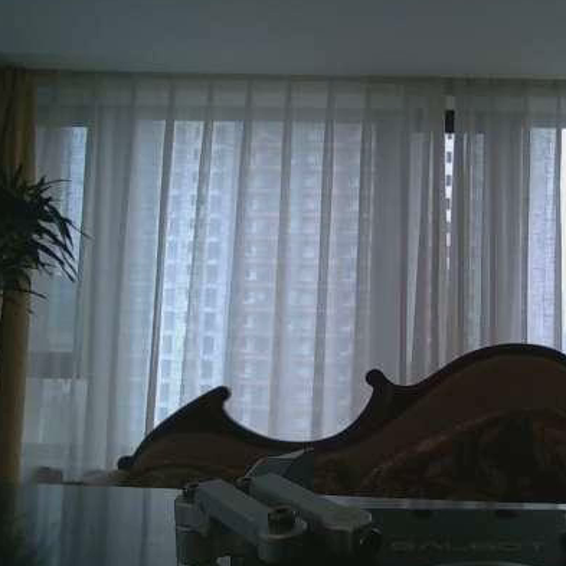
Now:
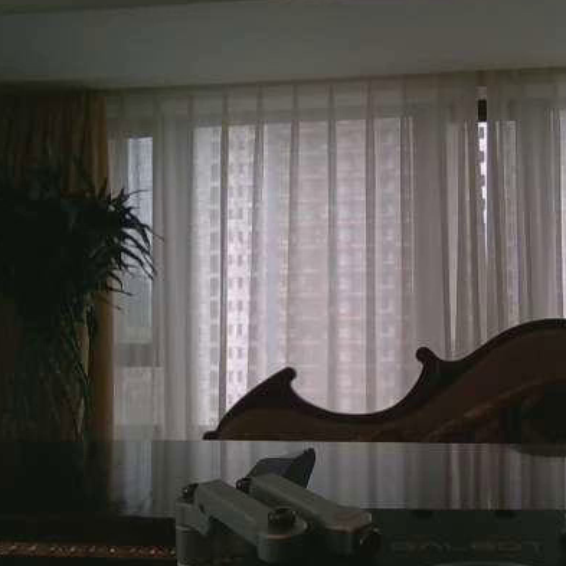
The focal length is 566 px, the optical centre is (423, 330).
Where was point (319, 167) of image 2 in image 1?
[271, 171]
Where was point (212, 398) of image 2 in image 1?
[139, 416]
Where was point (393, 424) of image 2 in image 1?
[337, 454]
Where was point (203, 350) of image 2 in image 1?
[132, 363]
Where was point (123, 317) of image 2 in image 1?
[36, 322]
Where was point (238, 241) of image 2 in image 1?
[178, 245]
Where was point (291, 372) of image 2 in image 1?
[225, 392]
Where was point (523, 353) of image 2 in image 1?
[484, 380]
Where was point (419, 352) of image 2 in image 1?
[370, 375]
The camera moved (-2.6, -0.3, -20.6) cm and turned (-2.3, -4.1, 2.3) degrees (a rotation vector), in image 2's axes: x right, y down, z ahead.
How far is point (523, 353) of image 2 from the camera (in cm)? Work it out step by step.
In image 1: (484, 380)
Lens distortion: small
With the camera's turn undone = (484, 380) rotated by (2.3, 4.1, -2.3) degrees = (527, 354)
Shift in x = 527 - 523 = 4 px, too small to triangulate
Depth ≈ 211.4 cm
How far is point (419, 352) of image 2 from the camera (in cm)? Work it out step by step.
In image 1: (370, 375)
Lens distortion: small
With the camera's turn undone = (370, 375) rotated by (2.3, 4.1, -2.3) degrees = (412, 353)
Shift in x = 412 - 419 = -7 px, too small to triangulate
Depth ≈ 221.4 cm
